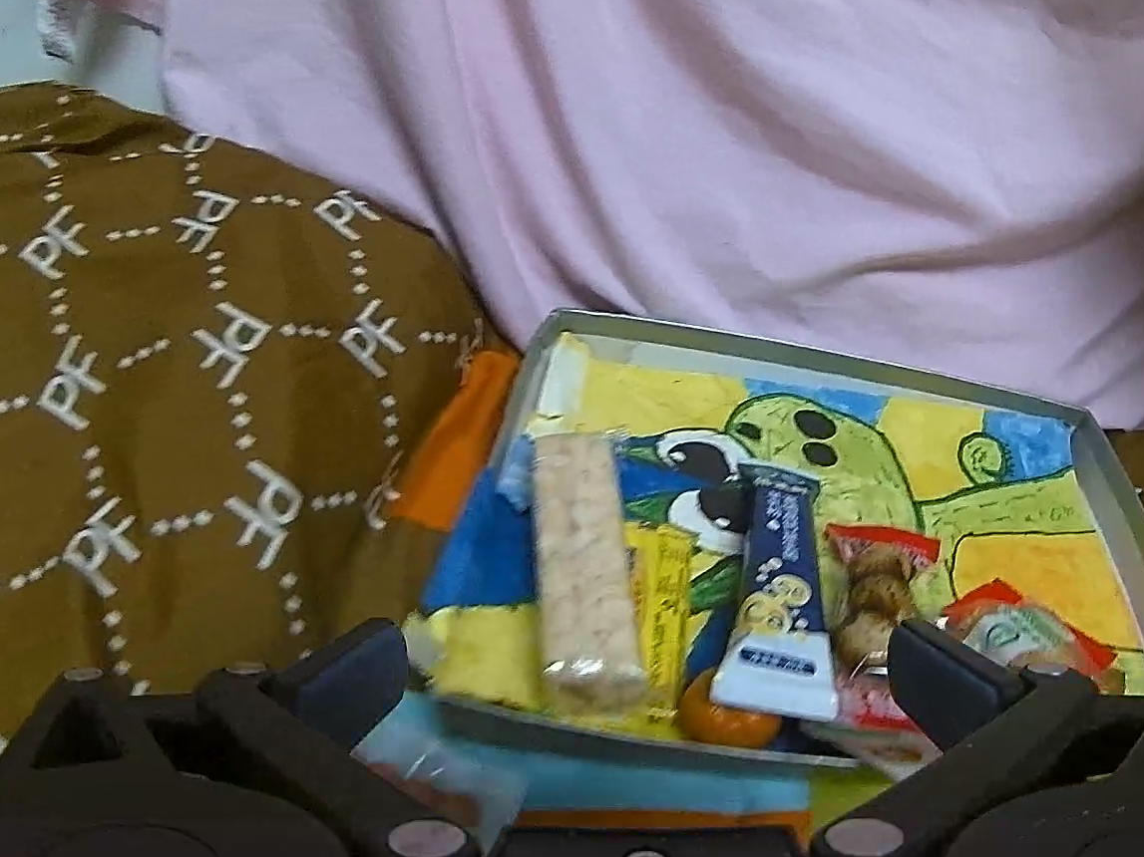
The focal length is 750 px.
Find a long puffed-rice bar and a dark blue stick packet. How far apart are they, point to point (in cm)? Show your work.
Long puffed-rice bar: pixel (584, 577), depth ~ 27.7 cm
Dark blue stick packet: pixel (779, 597), depth ~ 29.2 cm
Gap across the image ~ 7.7 cm
Depth gap = 29.2 - 27.7 = 1.5 cm
Total distance = sqrt(gap across the image**2 + depth gap**2) = sqrt(7.7**2 + 1.5**2) = 7.8 cm
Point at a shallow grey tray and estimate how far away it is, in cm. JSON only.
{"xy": [1128, 517], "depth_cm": 37.4}
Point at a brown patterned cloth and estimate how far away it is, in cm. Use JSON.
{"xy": [91, 378], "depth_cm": 24.4}
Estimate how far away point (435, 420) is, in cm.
36.4
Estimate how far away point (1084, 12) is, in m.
0.37
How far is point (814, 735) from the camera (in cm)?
25.1
